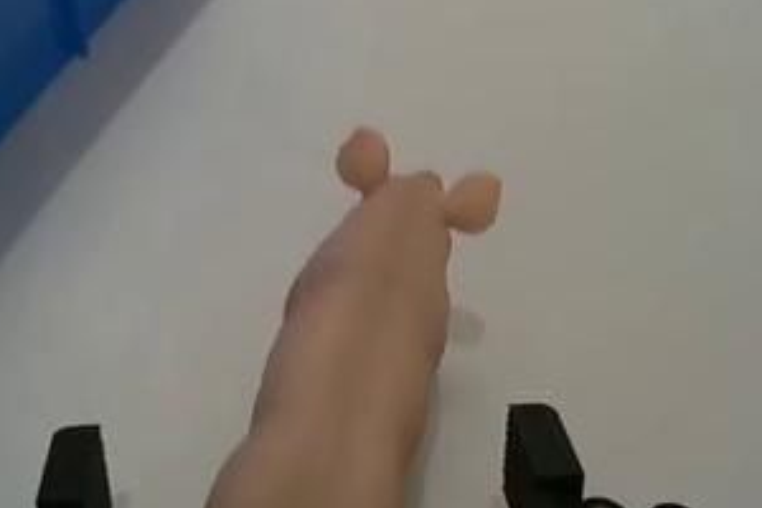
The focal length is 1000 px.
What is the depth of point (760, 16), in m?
0.284
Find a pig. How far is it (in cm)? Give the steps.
Location: (346, 341)
Edge pixels: (263, 374), (425, 433)
Apparent span = sqrt((425 - 263)^2 + (433 - 374)^2) = 172 px
True span: about 2.7 cm
Distance = focal length * true span / apparent span = 1000 * 2.7 / 172 = 15.7 cm
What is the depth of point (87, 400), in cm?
19.4
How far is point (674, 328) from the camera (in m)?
0.218
